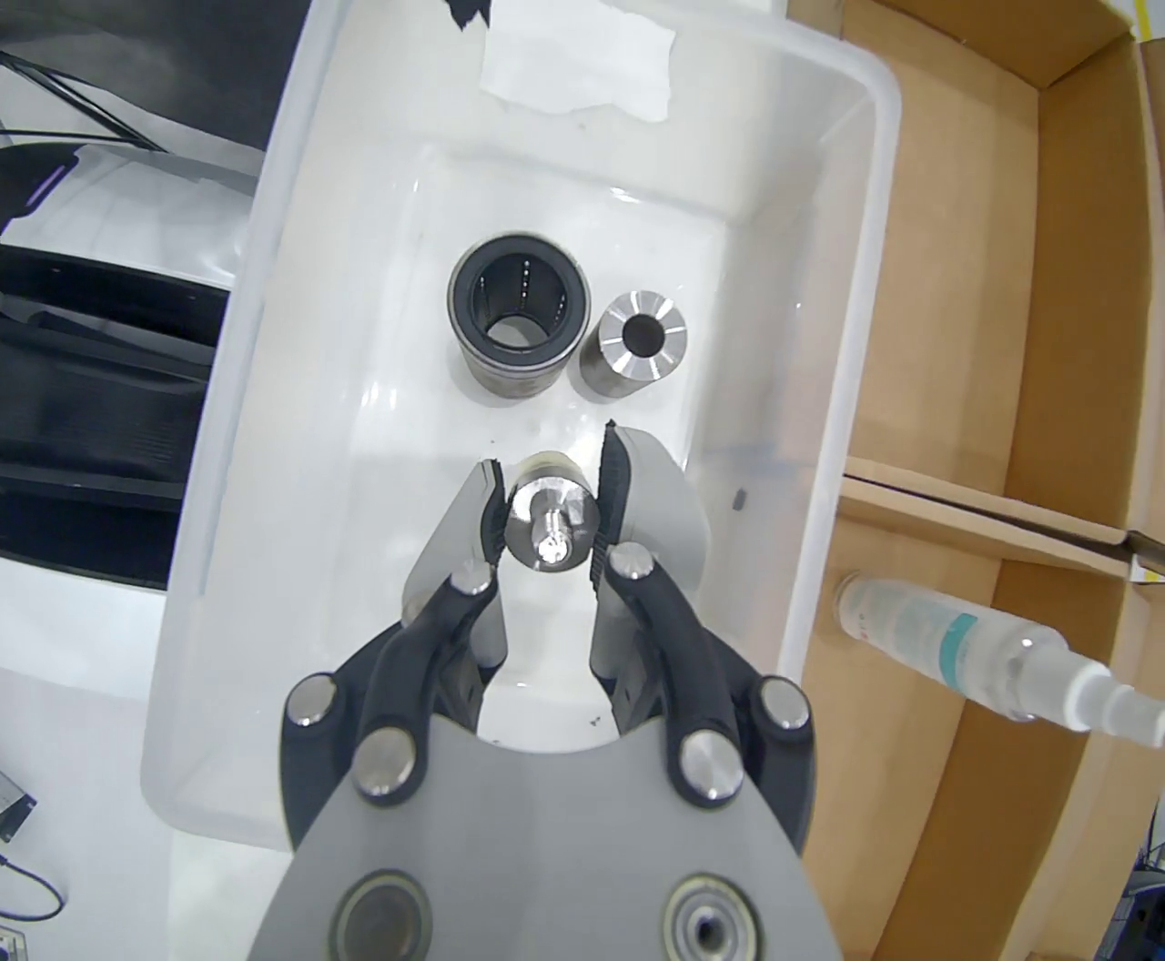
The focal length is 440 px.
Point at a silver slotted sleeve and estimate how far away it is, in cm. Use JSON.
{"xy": [635, 342], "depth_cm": 18.9}
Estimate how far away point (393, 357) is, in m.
0.22
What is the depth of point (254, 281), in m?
0.12
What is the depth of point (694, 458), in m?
0.23
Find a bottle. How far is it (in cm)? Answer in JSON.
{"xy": [957, 645], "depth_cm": 17.2}
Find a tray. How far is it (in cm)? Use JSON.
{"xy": [856, 299], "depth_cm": 14.2}
